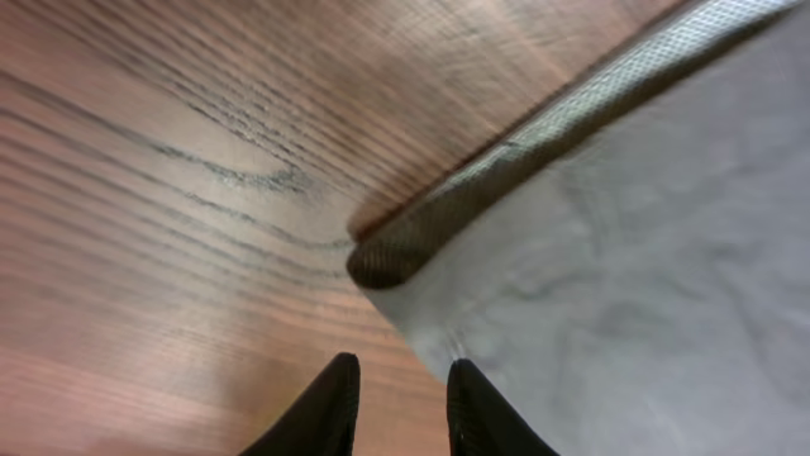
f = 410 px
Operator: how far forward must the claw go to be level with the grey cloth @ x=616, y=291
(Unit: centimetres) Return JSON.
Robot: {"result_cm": 6.8}
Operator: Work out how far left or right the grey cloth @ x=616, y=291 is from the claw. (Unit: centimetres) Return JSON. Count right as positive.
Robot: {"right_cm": 8.6}
